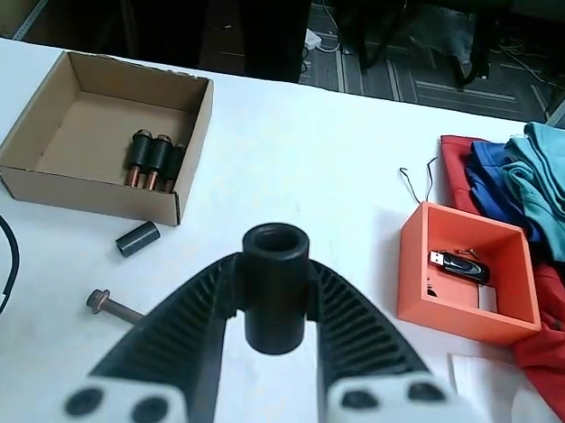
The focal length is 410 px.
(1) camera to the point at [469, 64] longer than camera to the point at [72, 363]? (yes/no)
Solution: yes
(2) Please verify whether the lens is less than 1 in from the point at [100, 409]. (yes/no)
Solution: no
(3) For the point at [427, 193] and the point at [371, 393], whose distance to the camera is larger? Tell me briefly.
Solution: The point at [427, 193] is further.
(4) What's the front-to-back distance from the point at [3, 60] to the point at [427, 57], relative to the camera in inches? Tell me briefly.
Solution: The point at [427, 57] is 47.9 in farther back.
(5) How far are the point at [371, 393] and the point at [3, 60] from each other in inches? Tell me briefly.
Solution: It's about 21.2 in.
